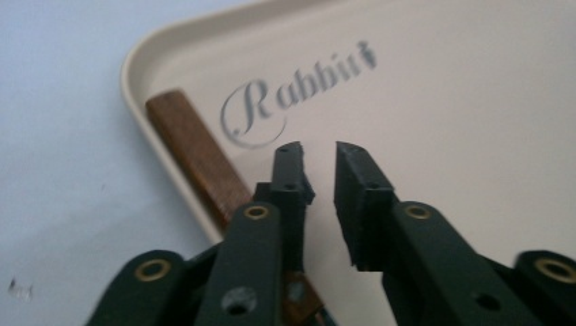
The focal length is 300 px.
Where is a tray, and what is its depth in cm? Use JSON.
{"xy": [440, 102], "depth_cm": 16.3}
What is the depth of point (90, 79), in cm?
12.6
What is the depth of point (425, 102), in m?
0.16
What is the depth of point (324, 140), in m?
0.14
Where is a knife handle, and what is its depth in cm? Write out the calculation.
Position in the image: (193, 152)
Edges: (181, 168), (217, 145)
Span in the image = √((217 − 181)² + (168 − 145)²) = 43 px
Actual span ≈ 1.5 cm
Distance = focal length × actual span ÷ span in the image = 300 × 1.5 ÷ 43 = 10.5 cm
